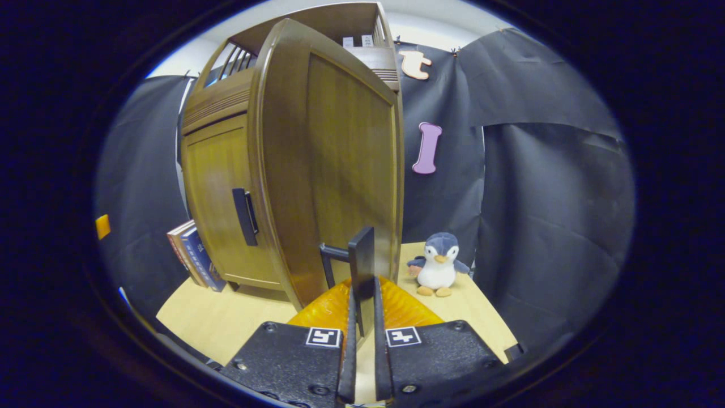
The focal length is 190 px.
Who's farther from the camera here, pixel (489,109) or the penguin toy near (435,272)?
pixel (489,109)

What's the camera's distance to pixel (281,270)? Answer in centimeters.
~11.6 cm

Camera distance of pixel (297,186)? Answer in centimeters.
~12.3 cm

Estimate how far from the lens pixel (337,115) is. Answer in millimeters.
~146 mm

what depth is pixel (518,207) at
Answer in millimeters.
~560 mm

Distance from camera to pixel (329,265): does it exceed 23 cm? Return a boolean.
false

